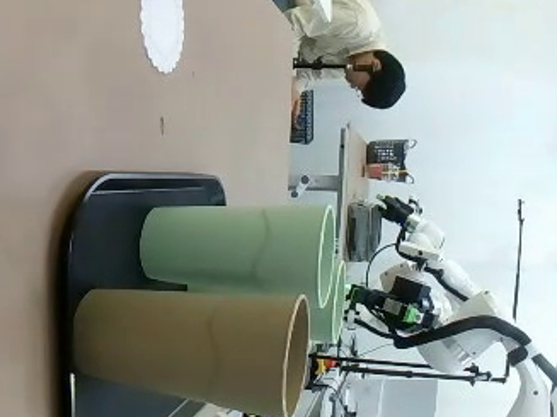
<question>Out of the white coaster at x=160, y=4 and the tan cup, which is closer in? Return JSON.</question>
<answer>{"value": "tan cup"}</answer>
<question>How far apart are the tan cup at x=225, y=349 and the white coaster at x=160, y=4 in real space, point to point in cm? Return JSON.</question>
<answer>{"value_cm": 32.0}</answer>
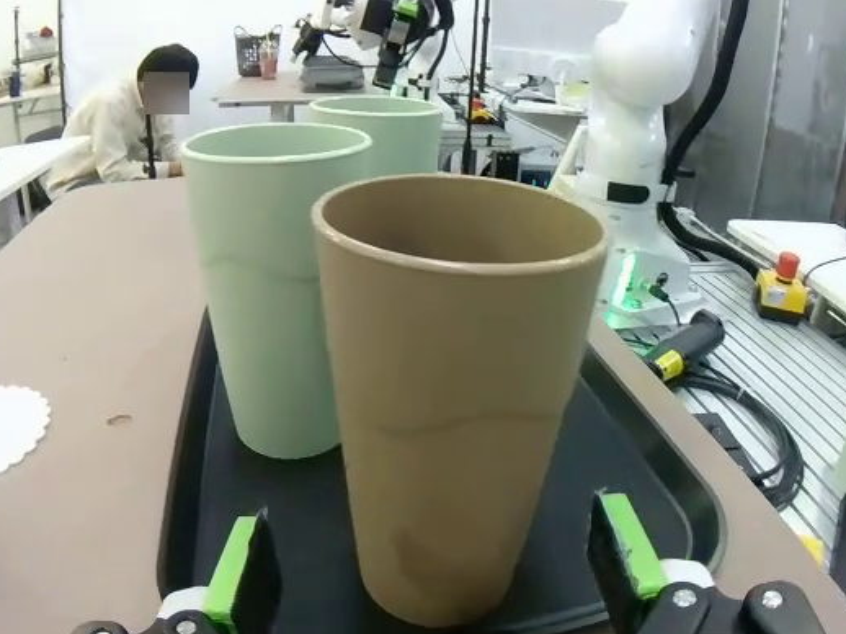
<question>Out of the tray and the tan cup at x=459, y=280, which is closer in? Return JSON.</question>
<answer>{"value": "tan cup"}</answer>
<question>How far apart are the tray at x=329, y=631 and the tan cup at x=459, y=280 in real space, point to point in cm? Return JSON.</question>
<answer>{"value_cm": 15.7}</answer>
